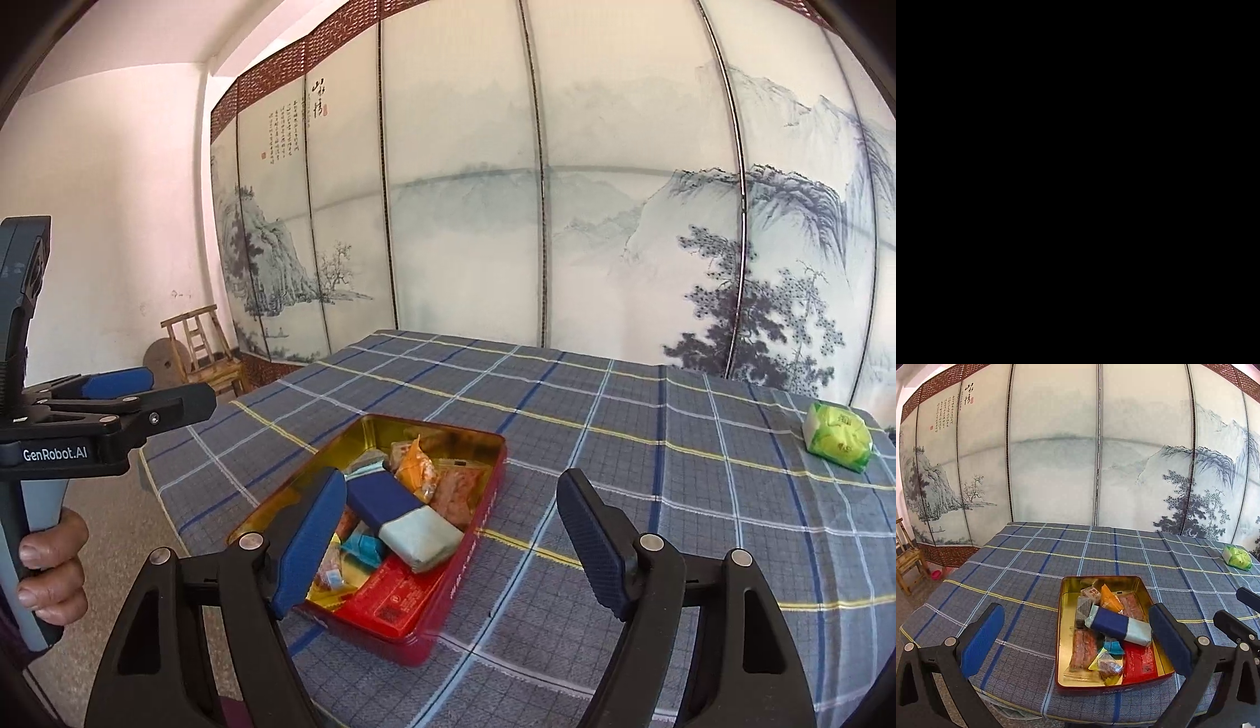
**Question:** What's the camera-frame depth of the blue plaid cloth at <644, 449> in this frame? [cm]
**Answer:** Approximately 37.7 cm

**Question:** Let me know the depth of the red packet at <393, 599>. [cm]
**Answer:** Approximately 21.3 cm

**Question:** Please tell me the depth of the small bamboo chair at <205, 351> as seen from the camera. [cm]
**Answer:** Approximately 181.7 cm

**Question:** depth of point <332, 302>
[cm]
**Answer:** Approximately 133.8 cm

